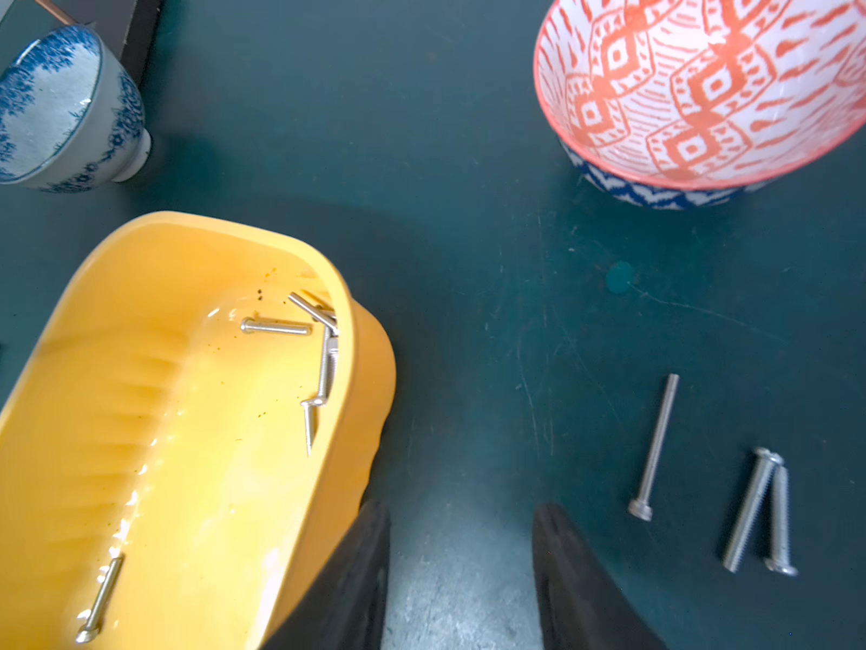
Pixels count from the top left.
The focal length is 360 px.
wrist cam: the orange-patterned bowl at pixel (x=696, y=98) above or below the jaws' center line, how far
9.8 centimeters up
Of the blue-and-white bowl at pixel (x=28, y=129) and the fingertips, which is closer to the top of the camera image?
The blue-and-white bowl at pixel (x=28, y=129)
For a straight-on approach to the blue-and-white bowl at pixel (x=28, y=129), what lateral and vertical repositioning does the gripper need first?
32.6 centimeters to the left, 8.4 centimeters up
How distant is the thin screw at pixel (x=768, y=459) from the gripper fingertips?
~12.8 centimeters
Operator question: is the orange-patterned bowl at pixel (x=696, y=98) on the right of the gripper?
Yes
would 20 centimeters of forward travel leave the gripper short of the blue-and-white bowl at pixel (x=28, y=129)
Yes
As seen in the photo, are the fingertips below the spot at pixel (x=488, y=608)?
No
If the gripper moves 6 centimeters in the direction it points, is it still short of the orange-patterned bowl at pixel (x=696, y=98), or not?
Yes
